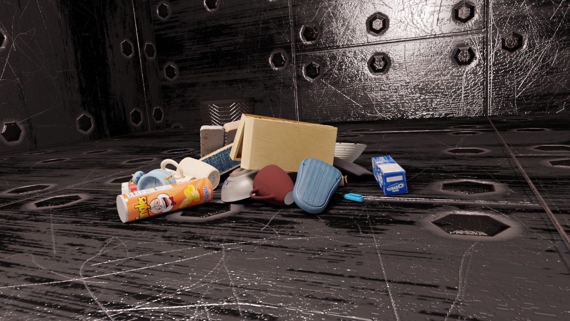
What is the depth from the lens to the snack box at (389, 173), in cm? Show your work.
Edges: (387, 155), (391, 194)
True span across the view ≈ 10.2 cm
Apparent span = √((391 - 387)² + (194 - 155)²) = 39 px
Focal length ≈ 410 px
Distance from the camera = focal length · true span / apparent span = 410 · 10.2 / 39 = 107.2 cm
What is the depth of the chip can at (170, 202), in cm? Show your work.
Edges: (117, 210), (212, 188)
True span across the view ≈ 22.7 cm
Apparent span = √((212 - 117)² + (210 - 188)²) = 98 px
Distance from the camera = focal length · true span / apparent span = 410 · 22.7 / 98 = 95.0 cm
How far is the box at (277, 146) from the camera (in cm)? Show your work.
Edges: (233, 140), (334, 154)
True span across the view ≈ 26.0 cm
Apparent span = √((334 - 233)² + (154 - 140)²) = 102 px
Distance from the camera = focal length · true span / apparent span = 410 · 26.0 / 102 = 104.5 cm
